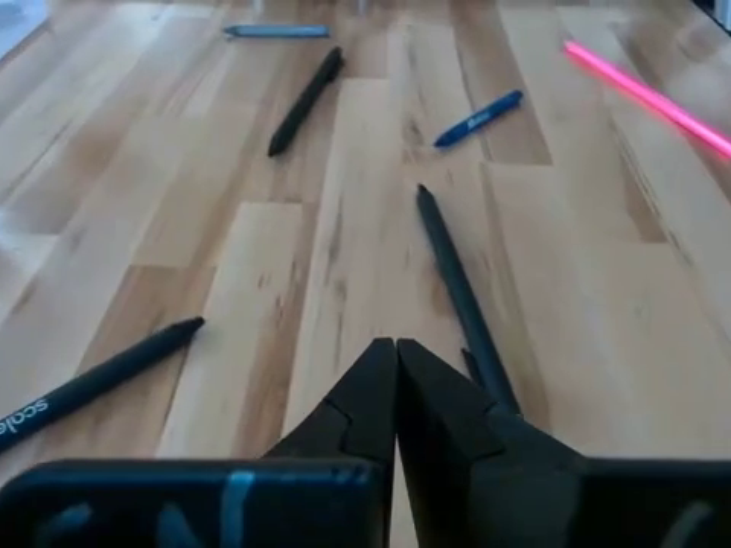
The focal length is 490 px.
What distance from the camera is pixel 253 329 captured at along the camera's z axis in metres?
0.210

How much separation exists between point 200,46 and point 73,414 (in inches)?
12.95

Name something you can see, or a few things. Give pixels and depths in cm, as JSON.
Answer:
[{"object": "long black pen", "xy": [453, 289], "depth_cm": 21.7}]

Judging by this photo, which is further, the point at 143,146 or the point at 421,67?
the point at 421,67

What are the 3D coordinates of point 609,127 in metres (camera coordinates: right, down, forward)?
(0.156, -0.094, 0.318)

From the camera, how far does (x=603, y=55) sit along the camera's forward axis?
38.9 cm

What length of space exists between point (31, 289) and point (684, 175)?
0.349 m

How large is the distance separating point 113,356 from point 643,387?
0.207 meters

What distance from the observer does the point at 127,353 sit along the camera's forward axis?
192mm

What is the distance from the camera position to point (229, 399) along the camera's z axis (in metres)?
0.188

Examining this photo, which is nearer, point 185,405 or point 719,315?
point 185,405

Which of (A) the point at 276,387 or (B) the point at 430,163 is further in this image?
(B) the point at 430,163

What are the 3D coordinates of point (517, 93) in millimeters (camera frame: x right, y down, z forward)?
(103, -123, 337)

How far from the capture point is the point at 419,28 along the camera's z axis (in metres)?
0.426

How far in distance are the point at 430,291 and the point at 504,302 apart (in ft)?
0.109

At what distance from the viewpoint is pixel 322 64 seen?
36.2cm

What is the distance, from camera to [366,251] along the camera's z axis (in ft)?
0.793

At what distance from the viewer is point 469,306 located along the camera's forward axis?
0.209 metres
